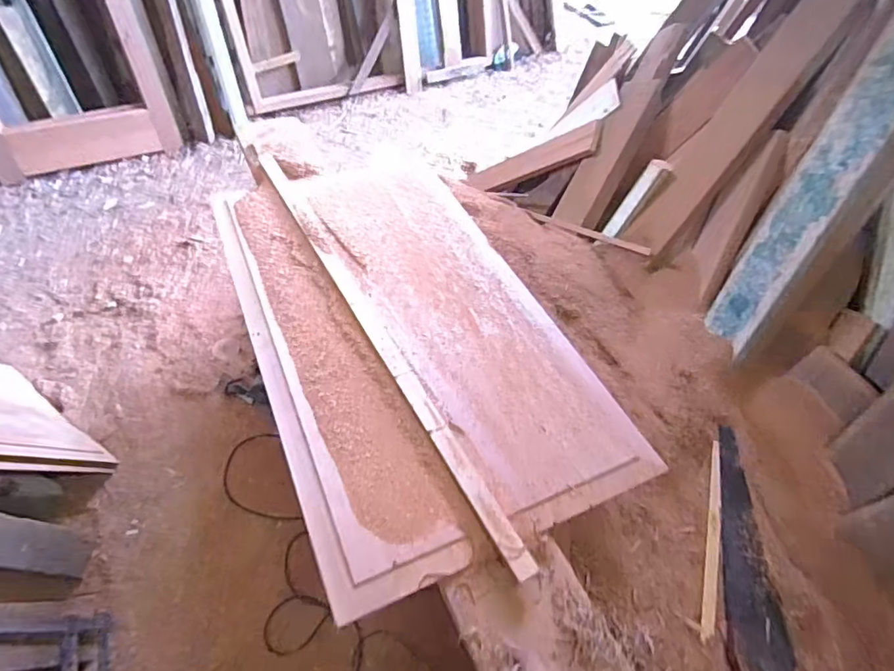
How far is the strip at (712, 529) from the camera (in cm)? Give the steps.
Edge pixels: (718, 442), (705, 640)
True span ≈ 39.2 cm
Span in the image = √((718 - 705)² + (640 - 442)²) = 198 px
Focal length ≈ 520 px
Distance = focal length · true span / span in the image = 520 · 39.2 / 198 = 102.9 cm
